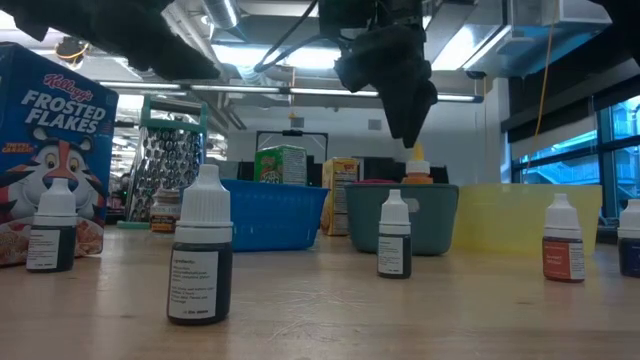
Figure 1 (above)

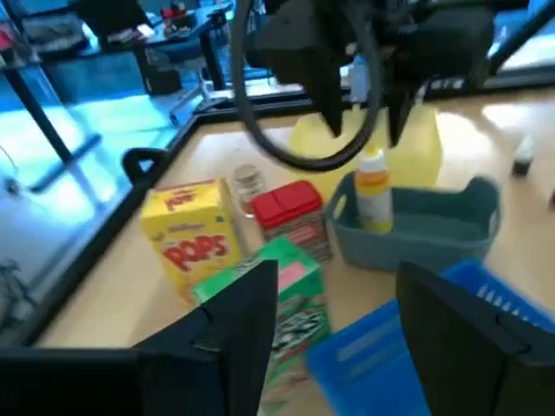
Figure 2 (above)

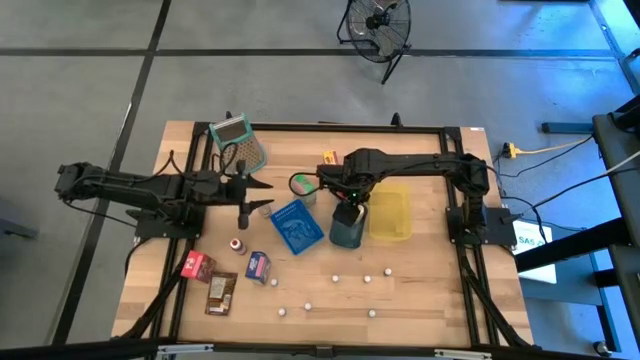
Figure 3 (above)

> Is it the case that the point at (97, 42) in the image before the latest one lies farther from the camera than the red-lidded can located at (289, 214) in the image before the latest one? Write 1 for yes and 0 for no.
1
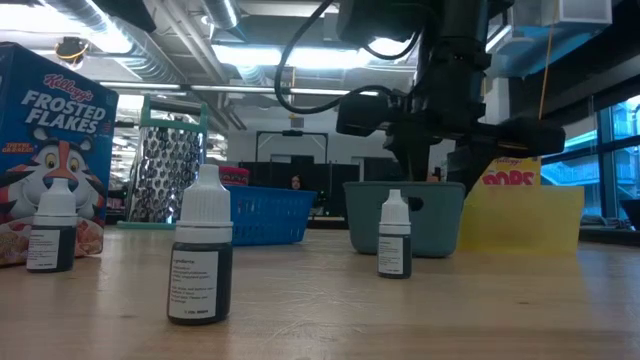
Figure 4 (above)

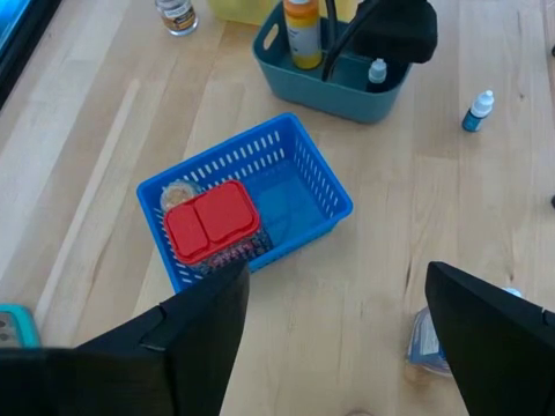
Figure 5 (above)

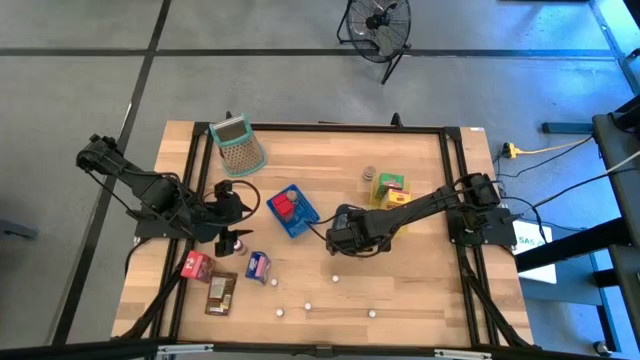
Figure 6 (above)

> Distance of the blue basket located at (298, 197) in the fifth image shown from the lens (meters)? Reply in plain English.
About 0.36 m from the camera.
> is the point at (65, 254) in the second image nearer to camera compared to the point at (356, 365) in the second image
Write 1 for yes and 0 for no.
0
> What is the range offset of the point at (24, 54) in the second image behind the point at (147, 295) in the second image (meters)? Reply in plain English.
By about 1.76 m.
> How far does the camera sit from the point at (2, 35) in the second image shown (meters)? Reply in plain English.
It's roughly 2.18 m from the lens.
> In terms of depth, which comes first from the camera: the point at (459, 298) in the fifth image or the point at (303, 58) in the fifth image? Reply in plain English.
The point at (459, 298) in the fifth image is the nearer one.
